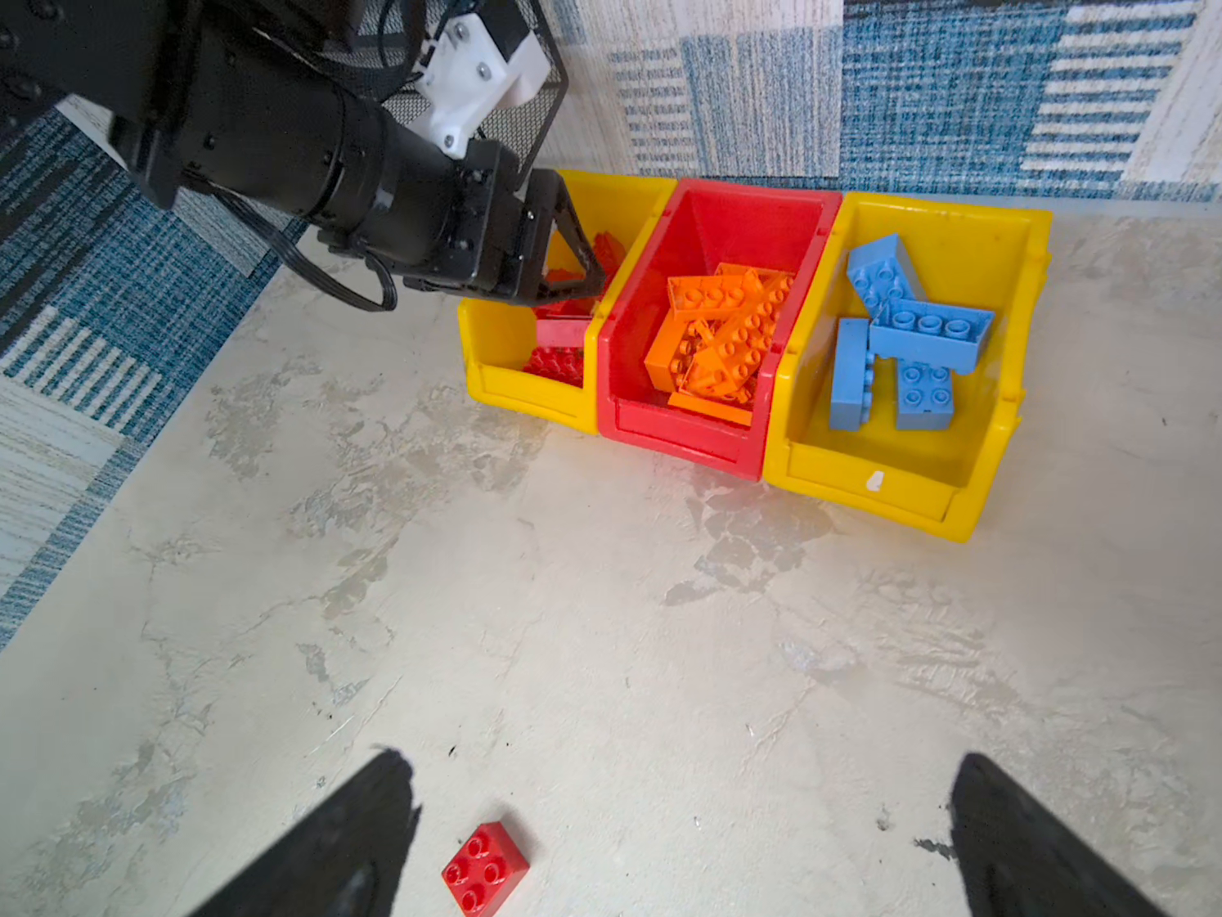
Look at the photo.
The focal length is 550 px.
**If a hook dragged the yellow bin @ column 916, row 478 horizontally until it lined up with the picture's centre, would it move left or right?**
left

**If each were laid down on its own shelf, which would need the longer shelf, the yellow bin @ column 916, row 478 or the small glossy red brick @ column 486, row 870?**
the yellow bin

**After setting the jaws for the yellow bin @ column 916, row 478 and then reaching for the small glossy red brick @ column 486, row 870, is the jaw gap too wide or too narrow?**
too wide

